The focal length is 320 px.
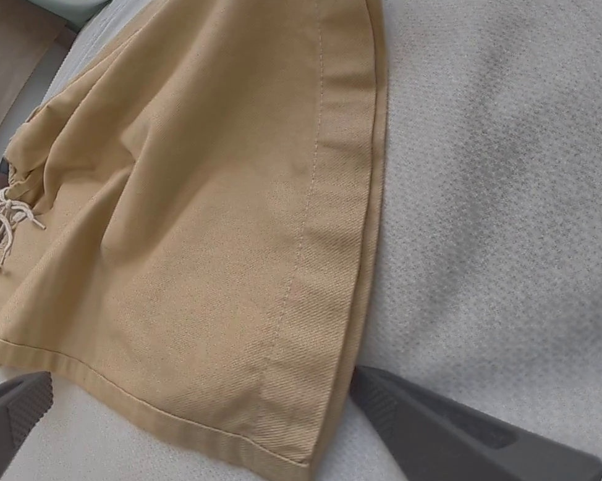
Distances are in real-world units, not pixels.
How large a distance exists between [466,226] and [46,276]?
18.2 centimetres

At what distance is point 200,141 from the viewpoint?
122 mm

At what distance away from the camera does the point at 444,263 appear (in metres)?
0.08

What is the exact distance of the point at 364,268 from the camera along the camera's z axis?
8.6 centimetres

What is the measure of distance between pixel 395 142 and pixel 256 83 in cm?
6.0

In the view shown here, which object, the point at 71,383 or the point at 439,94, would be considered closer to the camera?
the point at 439,94

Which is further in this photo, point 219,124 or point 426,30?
point 219,124

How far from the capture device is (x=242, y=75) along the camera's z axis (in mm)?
115

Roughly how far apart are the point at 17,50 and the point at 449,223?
140.5cm

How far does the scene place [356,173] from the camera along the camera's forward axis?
0.316 feet

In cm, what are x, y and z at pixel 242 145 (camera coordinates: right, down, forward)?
(-2.2, -3.7, 12.0)

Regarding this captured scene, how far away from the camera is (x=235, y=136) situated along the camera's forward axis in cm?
12.1

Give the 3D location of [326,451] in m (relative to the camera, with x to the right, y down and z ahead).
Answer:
(0.009, 0.051, 0.073)

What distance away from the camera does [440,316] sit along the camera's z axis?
0.07 meters

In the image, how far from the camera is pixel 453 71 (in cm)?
8.9

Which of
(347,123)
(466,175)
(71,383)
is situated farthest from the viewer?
(71,383)

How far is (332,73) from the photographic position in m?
0.11

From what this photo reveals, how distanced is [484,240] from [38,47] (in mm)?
1438

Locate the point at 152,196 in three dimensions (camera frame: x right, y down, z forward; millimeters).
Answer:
(-64, -19, 127)

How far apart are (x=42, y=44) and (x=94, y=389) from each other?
4.543 feet

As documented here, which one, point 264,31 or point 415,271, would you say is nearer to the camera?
point 415,271

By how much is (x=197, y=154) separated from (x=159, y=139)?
17 millimetres

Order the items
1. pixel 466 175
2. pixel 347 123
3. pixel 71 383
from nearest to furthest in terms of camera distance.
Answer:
pixel 466 175 → pixel 347 123 → pixel 71 383
